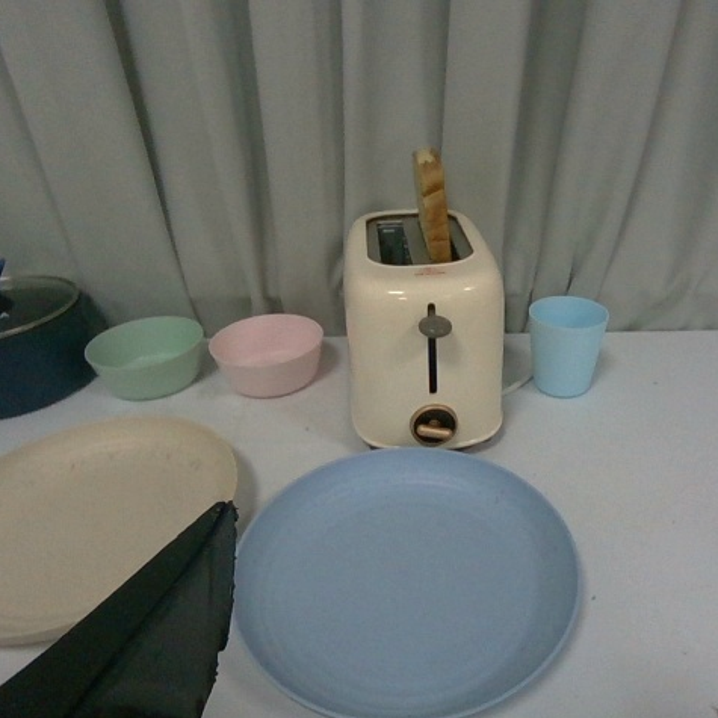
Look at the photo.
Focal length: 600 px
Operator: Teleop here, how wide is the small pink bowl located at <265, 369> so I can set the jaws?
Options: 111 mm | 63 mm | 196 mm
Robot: 111 mm
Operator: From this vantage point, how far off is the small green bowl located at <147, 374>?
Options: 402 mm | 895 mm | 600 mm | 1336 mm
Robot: 600 mm
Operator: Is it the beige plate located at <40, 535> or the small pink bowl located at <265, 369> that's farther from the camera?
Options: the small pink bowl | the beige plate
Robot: the small pink bowl
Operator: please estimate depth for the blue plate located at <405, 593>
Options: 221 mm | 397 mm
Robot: 397 mm
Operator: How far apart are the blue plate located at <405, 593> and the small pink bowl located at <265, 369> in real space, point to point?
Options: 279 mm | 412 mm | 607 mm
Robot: 279 mm
